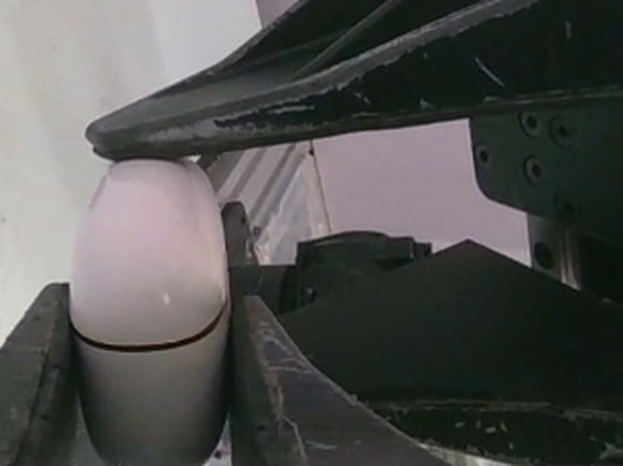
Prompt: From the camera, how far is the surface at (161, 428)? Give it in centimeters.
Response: 12.0cm

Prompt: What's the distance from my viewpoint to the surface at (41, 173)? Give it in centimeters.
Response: 40.8cm

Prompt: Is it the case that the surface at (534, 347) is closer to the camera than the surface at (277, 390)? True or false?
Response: False

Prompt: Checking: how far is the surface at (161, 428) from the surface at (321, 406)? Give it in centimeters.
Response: 3.4cm

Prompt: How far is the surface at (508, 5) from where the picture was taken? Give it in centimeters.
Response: 11.9cm

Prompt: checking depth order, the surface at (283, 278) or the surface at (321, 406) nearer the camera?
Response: The surface at (321, 406)

